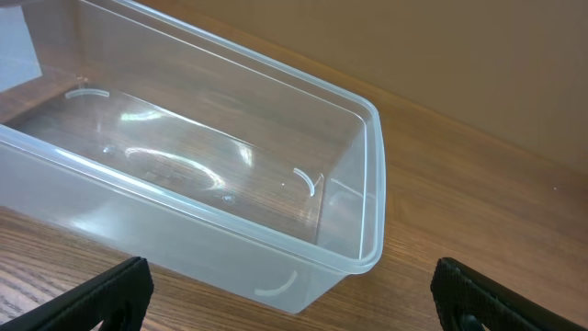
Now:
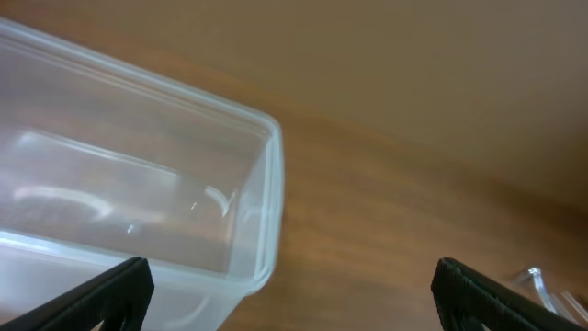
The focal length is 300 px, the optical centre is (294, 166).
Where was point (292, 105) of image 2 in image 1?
[378, 93]
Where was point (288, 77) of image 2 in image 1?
[377, 63]
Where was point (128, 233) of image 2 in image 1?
[225, 199]
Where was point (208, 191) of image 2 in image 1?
[296, 171]
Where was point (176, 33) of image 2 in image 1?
[269, 16]
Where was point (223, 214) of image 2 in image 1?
[311, 195]
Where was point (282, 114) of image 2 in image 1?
hidden
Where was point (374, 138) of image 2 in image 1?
[466, 134]
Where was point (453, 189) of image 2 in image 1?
[561, 200]
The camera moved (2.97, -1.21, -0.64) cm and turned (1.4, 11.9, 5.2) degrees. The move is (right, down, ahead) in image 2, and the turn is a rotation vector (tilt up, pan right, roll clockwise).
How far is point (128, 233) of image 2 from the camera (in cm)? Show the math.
Same point in image 1: (225, 199)
Lens distortion: small
Corrected for the turn = (225, 199) rotated by (-1.4, -11.9, -5.2) degrees = (159, 219)
Disparity in x = 159 − 128 = 31 px
Pixels from centre = 159 − 294 = -135 px
Depth = (focal length × move right − pixels from centre × move ahead) / disparity = (300 × 2.97 − (-135) × (-0.64)) / 31 = (891 − 86.4) / 31 = 804.6 / 31 = 26.0 cm
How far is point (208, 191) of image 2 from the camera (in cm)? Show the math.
Same point in image 1: (296, 171)
Lens distortion: small
Corrected for the turn = (296, 171) rotated by (-1.4, -11.9, -5.2) degrees = (234, 181)
Disparity in x = 234 − 208 = 26 px
Pixels from centre = 234 − 294 = -60 px
Depth = (focal length × move right − pixels from centre × move ahead) / disparity = (300 × 2.97 − (-60) × (-0.64)) / 26 = (891 − 38.4) / 26 = 852.6 / 26 = 32.8 cm
